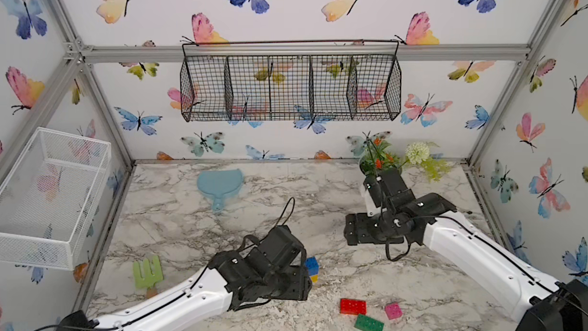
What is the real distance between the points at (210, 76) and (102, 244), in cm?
59.2
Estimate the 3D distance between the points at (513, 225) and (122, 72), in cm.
120.8
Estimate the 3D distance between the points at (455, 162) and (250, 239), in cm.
90.9
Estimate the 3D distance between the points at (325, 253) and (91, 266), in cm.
66.9
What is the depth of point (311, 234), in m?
1.050
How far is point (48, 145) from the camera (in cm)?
78.3
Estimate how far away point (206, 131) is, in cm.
119.4
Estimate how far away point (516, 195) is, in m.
1.059
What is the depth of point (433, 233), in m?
0.566
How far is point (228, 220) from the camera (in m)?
1.089
